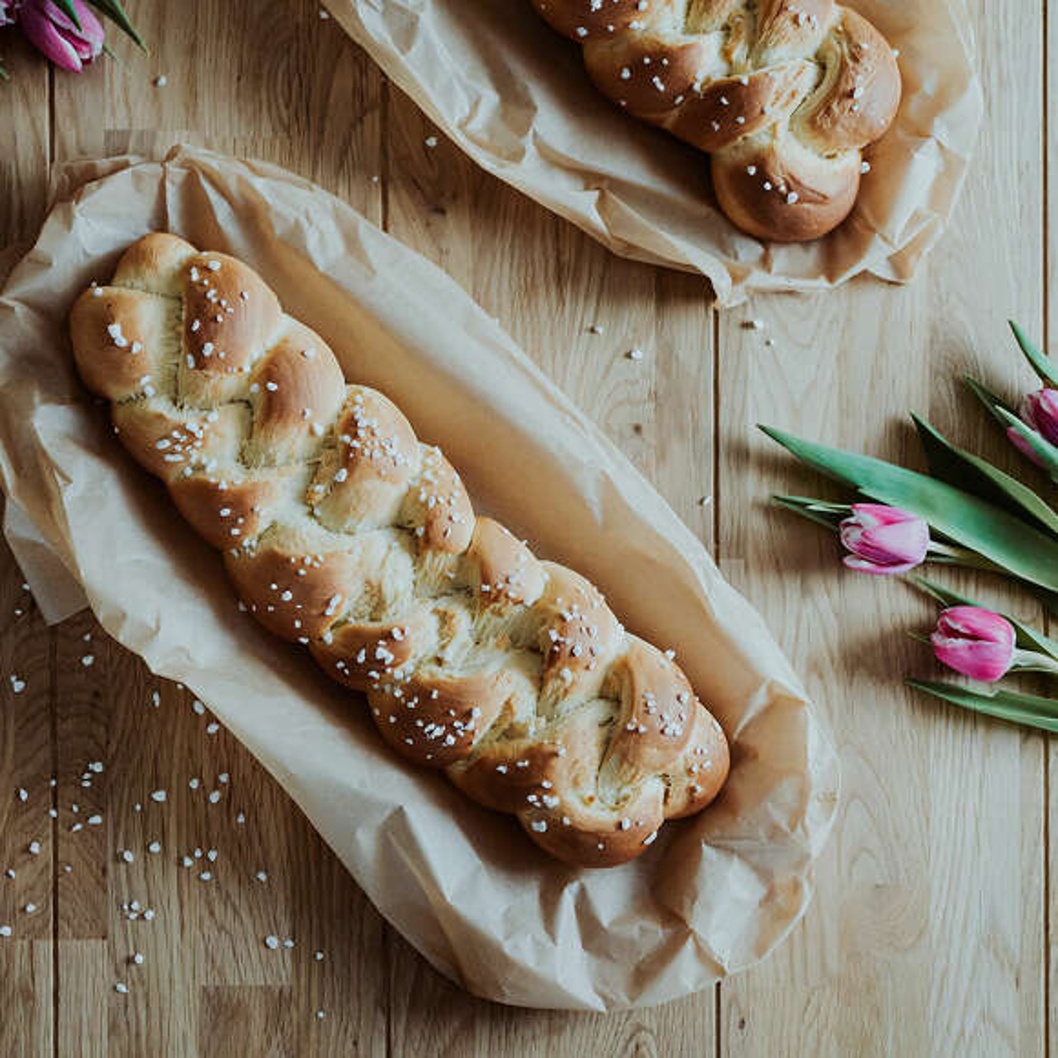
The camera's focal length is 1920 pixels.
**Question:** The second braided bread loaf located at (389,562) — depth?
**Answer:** 912 millimetres

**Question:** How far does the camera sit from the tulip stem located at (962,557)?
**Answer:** 986 millimetres

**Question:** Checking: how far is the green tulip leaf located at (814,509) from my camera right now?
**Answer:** 981 millimetres

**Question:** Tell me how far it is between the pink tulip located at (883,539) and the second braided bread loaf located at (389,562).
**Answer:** 248 millimetres

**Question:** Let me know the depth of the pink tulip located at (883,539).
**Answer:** 958 millimetres

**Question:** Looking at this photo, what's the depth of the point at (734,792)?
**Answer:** 948 millimetres

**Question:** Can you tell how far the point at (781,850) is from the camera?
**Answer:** 938 millimetres

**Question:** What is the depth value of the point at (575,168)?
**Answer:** 973 millimetres

